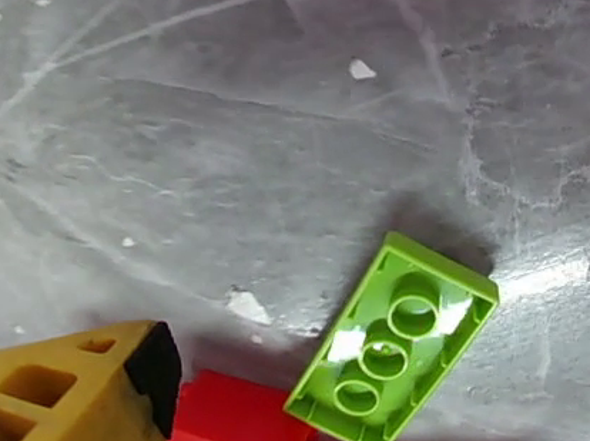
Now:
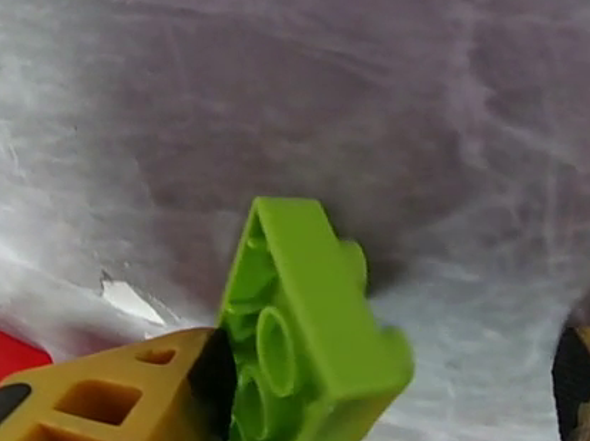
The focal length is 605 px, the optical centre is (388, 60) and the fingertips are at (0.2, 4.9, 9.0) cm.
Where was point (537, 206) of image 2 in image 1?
[509, 229]
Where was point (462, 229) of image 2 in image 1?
[468, 244]
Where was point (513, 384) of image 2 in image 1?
[502, 365]
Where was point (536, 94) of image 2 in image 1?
[506, 163]
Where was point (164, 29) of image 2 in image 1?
[311, 126]
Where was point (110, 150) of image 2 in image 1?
[263, 197]
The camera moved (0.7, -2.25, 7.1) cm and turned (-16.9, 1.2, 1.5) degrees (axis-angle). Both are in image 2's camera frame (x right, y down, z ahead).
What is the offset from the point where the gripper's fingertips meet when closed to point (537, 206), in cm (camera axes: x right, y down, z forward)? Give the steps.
Same point in image 1: (509, 229)
Lens distortion: small
Without the rotation = (509, 229) rotated by (16.9, -1.2, -1.5) degrees = (494, 43)
Shift in y = 43 - 206 = -163 px
Pixels from centre = 43 - 60 = -17 px
Depth = (focal length × move down - pixels from centre × move ahead) / shift = (605 × (-2.25) - (-17) × 7.1) / (-163) = (-1361.25 - (-120.7)) / (-163) = -1240.55 / (-163) = 7.6 cm
Right of the camera = (x - centre x) × depth / focal length = (537 - 388) × 7.6 / 605 = 1.9 cm
Down from the camera = (y - centre y) × depth / focal length = (206 - 60) × 7.6 / 605 = 1.8 cm
Offset = (right, down, depth) - fingertips = (1.9, 1.8, 7.6) - (0.2, 4.9, 9.0) = (1.7, -3.1, -1.4) cm
Between the fingers? no
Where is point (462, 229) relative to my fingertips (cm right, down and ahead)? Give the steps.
Same point in image 1: (468, 244)
Lens distortion: small
Without the rotation = (468, 244) rotated by (16.9, -1.2, -1.5) degrees = (454, 58)
Shift in y = 58 - 229 = -171 px
Pixels from centre = 58 - 60 = -2 px
Depth = (focal length × move down - pixels from centre × move ahead) / shift = (605 × (-2.25) - (-2) × 7.1) / (-171) = (-1361.25 - (-14.2)) / (-171) = -1347.05 / (-171) = 7.9 cm
Right of the camera = (x - centre x) × depth / focal length = (462 - 388) × 7.9 / 605 = 1.0 cm
Down from the camera = (y - centre y) × depth / focal length = (229 - 60) × 7.9 / 605 = 2.2 cm
Offset = (right, down, depth) - fingertips = (1.0, 2.2, 7.9) - (0.2, 4.9, 9.0) = (0.8, -2.7, -1.1) cm
Between the fingers? no
